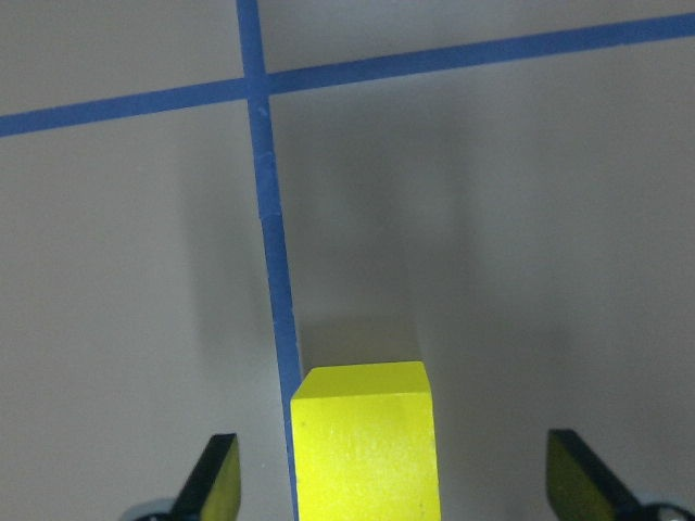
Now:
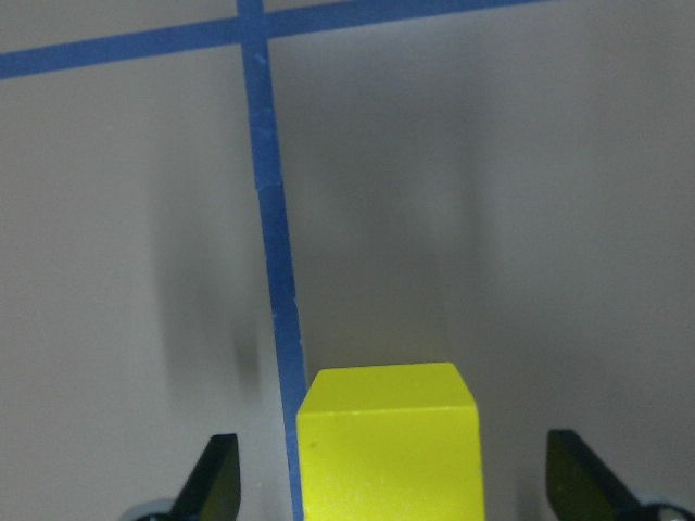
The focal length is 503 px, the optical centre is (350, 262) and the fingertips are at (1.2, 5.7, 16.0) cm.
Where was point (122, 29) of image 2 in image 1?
[148, 88]
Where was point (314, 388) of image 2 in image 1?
[306, 382]
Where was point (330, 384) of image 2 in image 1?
[320, 379]
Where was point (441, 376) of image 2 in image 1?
[411, 371]
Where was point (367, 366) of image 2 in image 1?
[353, 365]
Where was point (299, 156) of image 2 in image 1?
[295, 191]
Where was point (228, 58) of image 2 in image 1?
[236, 110]
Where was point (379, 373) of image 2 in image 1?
[361, 370]
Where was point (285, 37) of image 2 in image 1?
[283, 93]
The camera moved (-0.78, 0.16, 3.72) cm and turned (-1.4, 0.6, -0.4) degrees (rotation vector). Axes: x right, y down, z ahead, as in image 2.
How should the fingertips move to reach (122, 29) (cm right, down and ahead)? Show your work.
Same point in image 1: (148, 88)
Lens distortion: small
Corrected for the turn = (148, 88) rotated by (1.4, -0.6, 0.4) degrees = (141, 72)
Parallax in y = 72 - 29 = 43 px
Pixels from centre = 72 - 262 = -190 px
Depth = (focal length × move down - pixels from centre × move ahead) / parallax = (503 × 0.16 - (-190) × 3.72) / 43 = (80.48 - (-706.8)) / 43 = 787.28 / 43 = 18.3 cm
Right of the camera = (x - centre x) × depth / focal length = (122 - 350) × 18.3 / 503 = -8.3 cm
Down from the camera = (y - centre y) × depth / focal length = (29 - 262) × 18.3 / 503 = -8.5 cm
Offset = (right, down, depth) - fingertips = (-8.3, -8.5, 18.3) - (1.2, 5.7, 16.0) = (-9.5, -14.2, 2.3) cm
Between the fingers? no
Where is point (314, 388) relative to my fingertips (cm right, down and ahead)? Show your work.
Same point in image 1: (306, 382)
Lens distortion: small
Corrected for the turn = (306, 382) rotated by (1.4, -0.6, 0.4) degrees = (300, 369)
Parallax in y = 369 - 388 = -19 px
Pixels from centre = 369 - 262 = 107 px
Depth = (focal length × move down - pixels from centre × move ahead) / parallax = (503 × 0.16 - 107 × 3.72) / (-19) = (80.48 - 398.04) / (-19) = -317.56 / (-19) = 16.7 cm
Right of the camera = (x - centre x) × depth / focal length = (314 - 350) × 16.7 / 503 = -1.2 cm
Down from the camera = (y - centre y) × depth / focal length = (388 - 262) × 16.7 / 503 = 4.2 cm
Offset = (right, down, depth) - fingertips = (-1.2, 4.2, 16.7) - (1.2, 5.7, 16.0) = (-2.4, -1.5, 0.7) cm
Between the fingers? maybe
